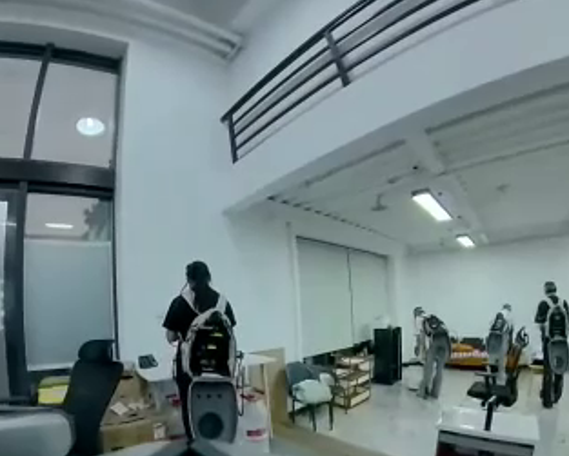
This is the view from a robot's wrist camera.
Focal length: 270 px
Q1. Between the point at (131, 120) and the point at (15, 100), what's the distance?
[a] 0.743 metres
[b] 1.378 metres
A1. b

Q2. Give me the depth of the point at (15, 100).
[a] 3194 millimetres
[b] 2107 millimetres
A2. b

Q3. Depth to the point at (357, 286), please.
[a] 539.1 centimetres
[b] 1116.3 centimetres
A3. a

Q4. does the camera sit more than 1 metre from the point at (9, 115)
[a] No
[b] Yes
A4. b

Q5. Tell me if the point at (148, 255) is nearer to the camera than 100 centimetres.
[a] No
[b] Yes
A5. a

